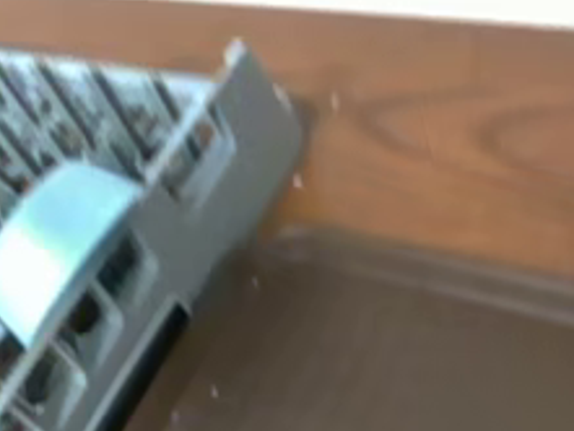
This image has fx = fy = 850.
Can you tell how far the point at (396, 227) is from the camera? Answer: about 0.529m
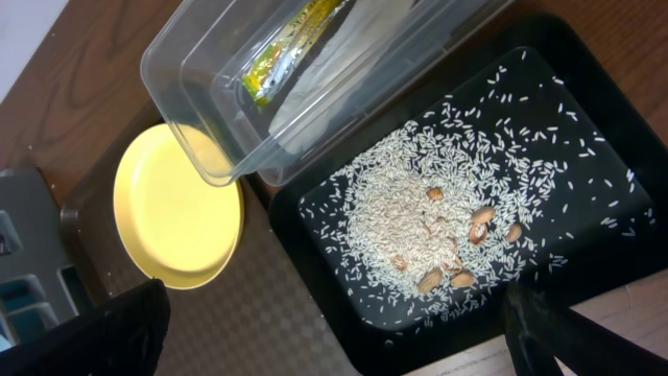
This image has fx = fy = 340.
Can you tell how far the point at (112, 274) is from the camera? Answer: about 0.449m
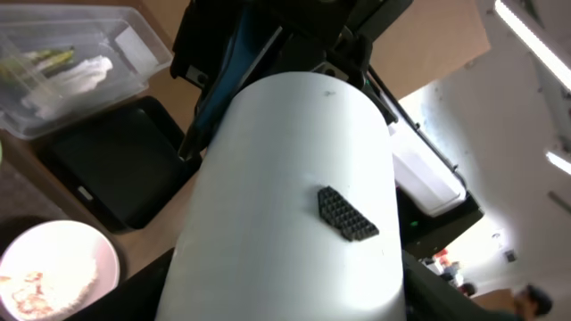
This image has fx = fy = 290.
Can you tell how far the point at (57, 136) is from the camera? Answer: about 0.433m
